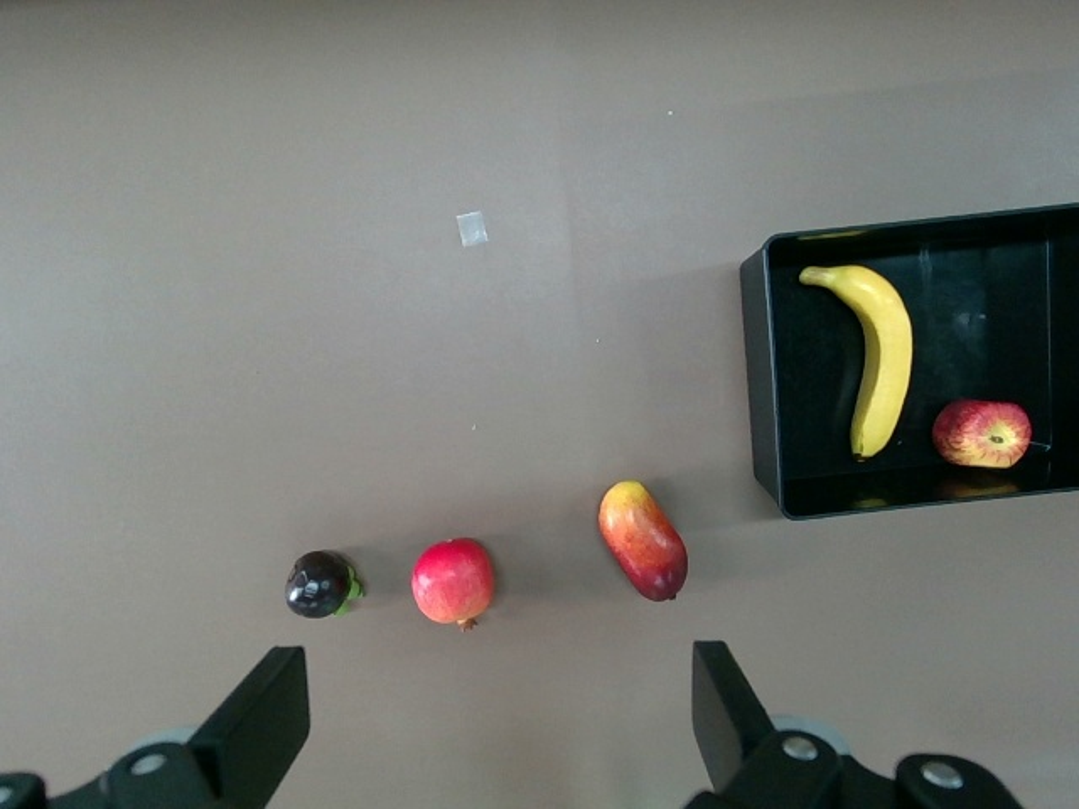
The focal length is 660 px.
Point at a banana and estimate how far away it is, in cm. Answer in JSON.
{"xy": [877, 351], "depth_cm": 60.9}
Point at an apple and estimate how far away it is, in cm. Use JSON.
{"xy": [980, 432], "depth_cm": 58.3}
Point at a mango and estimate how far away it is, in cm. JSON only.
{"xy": [643, 540], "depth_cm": 60.8}
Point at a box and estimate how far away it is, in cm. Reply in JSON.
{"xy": [764, 390], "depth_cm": 57.7}
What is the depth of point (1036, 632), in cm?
67.3
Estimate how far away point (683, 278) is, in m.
0.63
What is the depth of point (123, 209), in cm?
62.1
